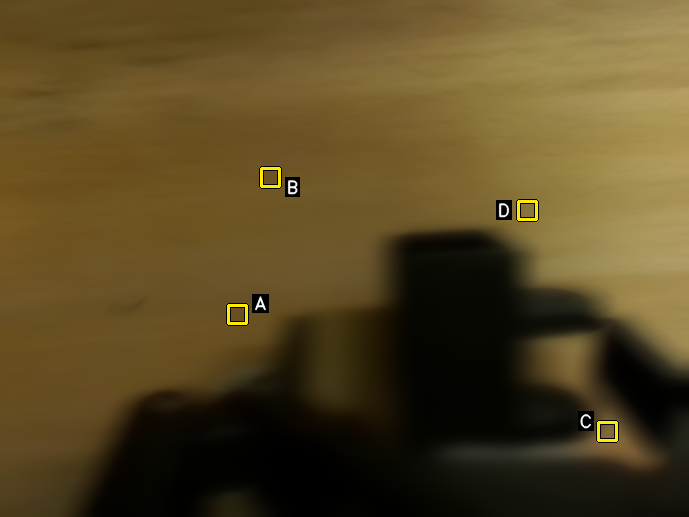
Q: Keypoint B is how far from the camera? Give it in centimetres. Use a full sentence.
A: Seen from the camera, keypoint B lies at a depth of 16.6 cm.
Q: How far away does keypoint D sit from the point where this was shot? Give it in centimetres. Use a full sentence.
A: The photo places keypoint D at a depth of 16.9 cm.
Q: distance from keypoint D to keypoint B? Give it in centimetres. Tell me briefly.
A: Keypoint D and keypoint B are 8.3 cm apart.
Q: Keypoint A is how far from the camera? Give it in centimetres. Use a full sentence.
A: Relative to the camera, keypoint A sits at a depth of 17.7 cm.
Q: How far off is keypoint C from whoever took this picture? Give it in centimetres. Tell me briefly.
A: The camera is separated from keypoint C by 18.9 cm.
